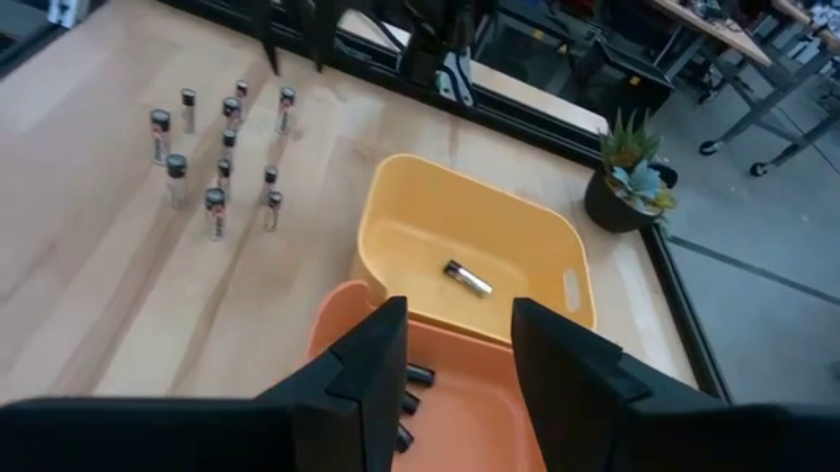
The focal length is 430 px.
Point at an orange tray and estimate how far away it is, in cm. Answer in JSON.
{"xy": [467, 425], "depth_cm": 32.2}
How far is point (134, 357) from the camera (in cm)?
26.7
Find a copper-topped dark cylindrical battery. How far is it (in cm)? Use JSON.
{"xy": [176, 161], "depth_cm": 31.0}
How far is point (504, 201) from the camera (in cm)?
39.3
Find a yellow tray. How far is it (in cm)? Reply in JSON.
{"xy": [439, 218], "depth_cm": 41.0}
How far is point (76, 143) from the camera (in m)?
0.341
